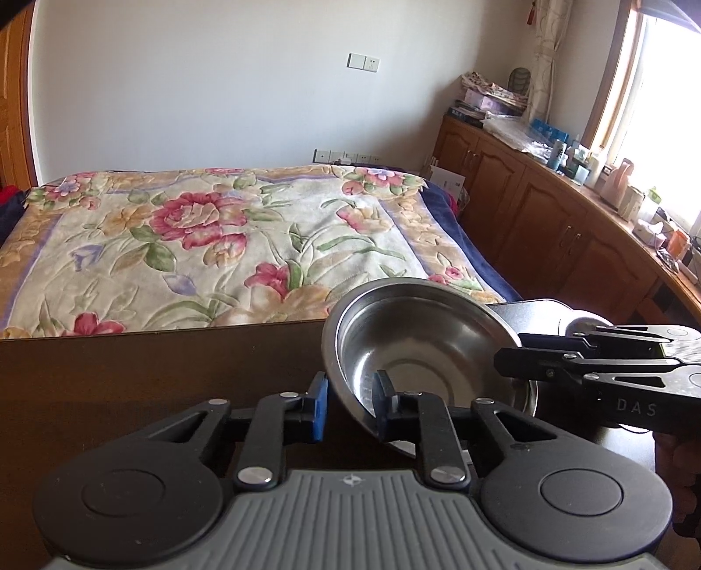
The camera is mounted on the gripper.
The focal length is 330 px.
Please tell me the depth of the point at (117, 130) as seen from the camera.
Around 121 centimeters.
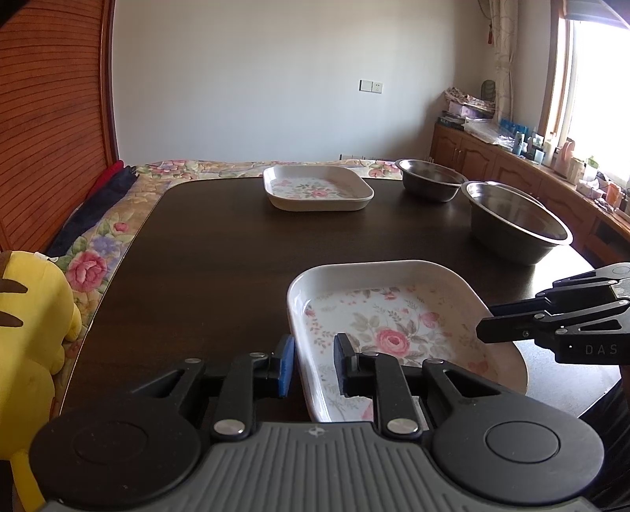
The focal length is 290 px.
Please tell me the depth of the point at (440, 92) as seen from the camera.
Around 185 centimeters.
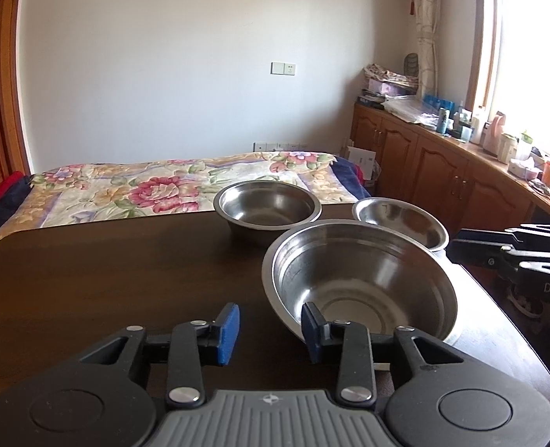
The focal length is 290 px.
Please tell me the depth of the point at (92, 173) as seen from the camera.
Around 110 centimeters.
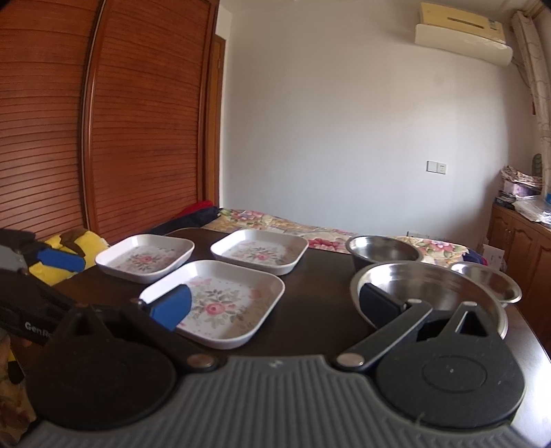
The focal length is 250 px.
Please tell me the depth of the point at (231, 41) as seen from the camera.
Around 204 centimeters.
